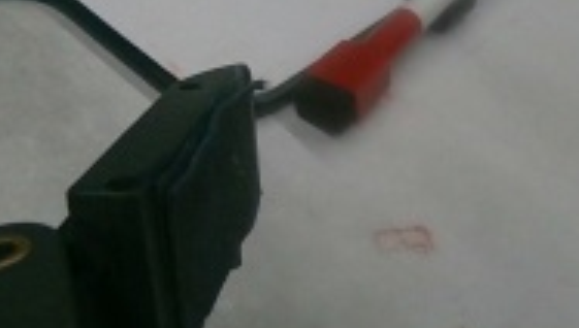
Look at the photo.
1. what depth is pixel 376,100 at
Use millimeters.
183 millimeters
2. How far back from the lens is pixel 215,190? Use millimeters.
88 millimeters
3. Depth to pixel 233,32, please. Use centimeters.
19.2 centimeters
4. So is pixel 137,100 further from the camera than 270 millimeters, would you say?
no
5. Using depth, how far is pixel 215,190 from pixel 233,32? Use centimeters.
11.1 centimeters
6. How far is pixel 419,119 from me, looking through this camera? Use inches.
7.2 inches
